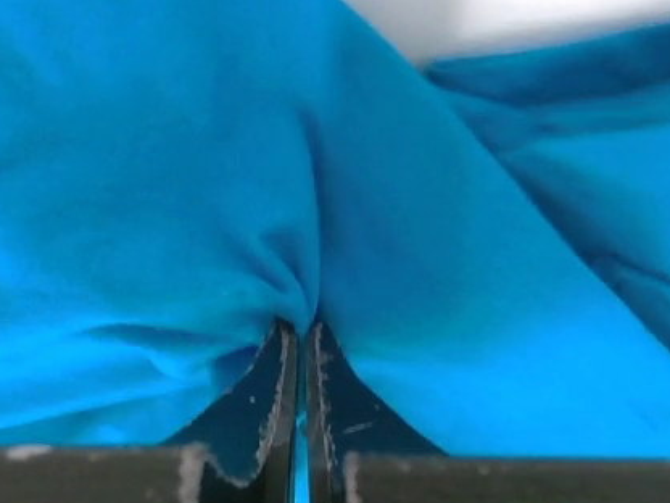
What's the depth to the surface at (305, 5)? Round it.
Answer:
Somewhere near 16 cm.
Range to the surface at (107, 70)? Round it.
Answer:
Its depth is about 17 cm.
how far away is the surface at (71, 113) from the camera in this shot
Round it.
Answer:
About 18 cm from the camera.
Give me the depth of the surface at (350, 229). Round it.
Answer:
Estimated at 17 cm.
